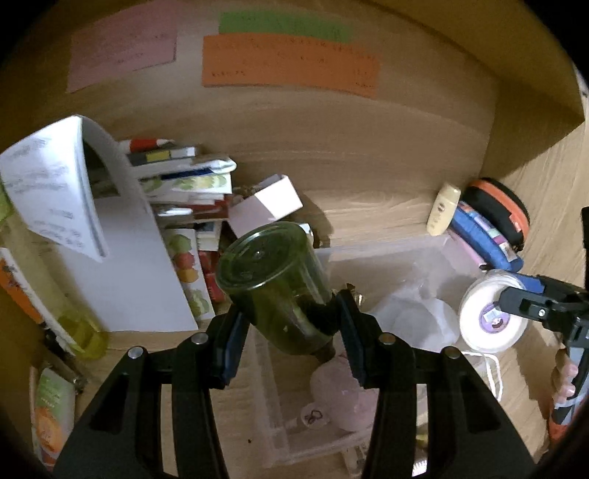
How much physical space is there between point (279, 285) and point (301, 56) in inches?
9.52

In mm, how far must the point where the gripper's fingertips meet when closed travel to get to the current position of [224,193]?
86

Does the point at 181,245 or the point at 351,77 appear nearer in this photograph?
the point at 181,245

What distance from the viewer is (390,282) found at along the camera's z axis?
0.906 feet

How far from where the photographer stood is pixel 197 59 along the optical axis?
0.164 meters

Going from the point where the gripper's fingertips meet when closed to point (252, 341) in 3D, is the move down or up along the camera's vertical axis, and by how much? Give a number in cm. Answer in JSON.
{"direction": "down", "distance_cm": 6.8}

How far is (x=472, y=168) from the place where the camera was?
1.131 feet

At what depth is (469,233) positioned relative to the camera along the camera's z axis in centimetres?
30.4

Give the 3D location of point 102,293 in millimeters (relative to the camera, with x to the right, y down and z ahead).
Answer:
(-180, 53, 152)

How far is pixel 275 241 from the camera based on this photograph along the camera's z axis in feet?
0.305

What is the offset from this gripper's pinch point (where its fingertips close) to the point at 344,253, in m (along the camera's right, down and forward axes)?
(0.074, -0.012, 0.187)

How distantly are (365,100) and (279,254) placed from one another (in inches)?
9.94

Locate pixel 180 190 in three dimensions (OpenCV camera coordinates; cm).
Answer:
(-8.1, -3.4, 14.7)

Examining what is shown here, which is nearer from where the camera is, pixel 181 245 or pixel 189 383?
pixel 189 383

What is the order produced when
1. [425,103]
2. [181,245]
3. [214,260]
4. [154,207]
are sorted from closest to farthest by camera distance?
[154,207], [181,245], [214,260], [425,103]

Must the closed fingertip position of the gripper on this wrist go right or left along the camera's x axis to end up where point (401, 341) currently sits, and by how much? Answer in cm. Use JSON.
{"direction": "right", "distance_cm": 4.1}

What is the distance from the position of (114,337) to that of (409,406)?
277 mm

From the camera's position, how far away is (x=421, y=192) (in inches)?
13.86

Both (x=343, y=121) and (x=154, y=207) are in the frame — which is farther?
(x=343, y=121)

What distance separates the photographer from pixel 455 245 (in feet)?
1.138

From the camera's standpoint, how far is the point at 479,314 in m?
0.127

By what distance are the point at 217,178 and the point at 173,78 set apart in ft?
0.447

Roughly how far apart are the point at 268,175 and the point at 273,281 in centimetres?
21.5

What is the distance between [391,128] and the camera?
26.8cm

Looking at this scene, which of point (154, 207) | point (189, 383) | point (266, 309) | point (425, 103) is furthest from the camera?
point (425, 103)

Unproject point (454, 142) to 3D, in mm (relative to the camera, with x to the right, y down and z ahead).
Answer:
(289, -168, 301)

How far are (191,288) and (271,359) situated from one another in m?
0.100
